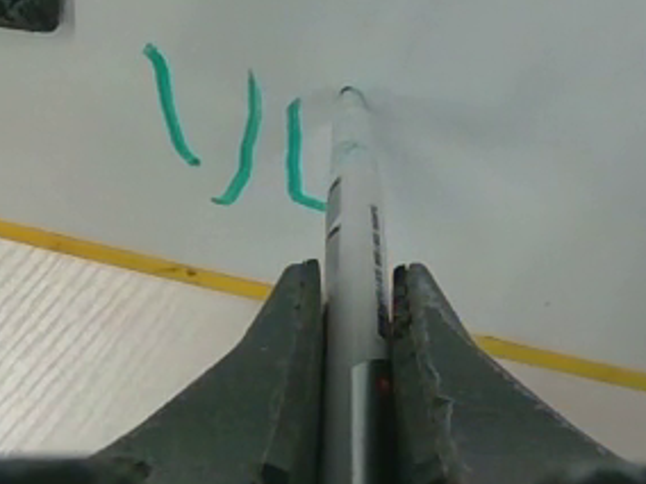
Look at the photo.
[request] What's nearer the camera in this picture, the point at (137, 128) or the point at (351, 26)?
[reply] the point at (351, 26)
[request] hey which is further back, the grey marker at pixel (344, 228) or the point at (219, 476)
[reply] the grey marker at pixel (344, 228)
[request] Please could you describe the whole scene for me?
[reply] Two dark gripper jaws reach in from the bottom of the view, holding a whitish marker whose tip points at a pale writing surface. Several green strokes are drawn on the surface to the left of the marker. A yellow strip runs along the near edge of the surface, with a light, striped wood-like area below it and part of a dark object in the top left corner.
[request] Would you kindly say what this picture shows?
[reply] A gripper with two dark jaws holds a whitish marker against a pale surface that has a few green strokes drawn on it.
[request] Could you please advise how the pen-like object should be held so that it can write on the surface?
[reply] Firmly, with its tip facing the surface.
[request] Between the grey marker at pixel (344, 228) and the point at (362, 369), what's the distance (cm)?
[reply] 3.9 centimeters
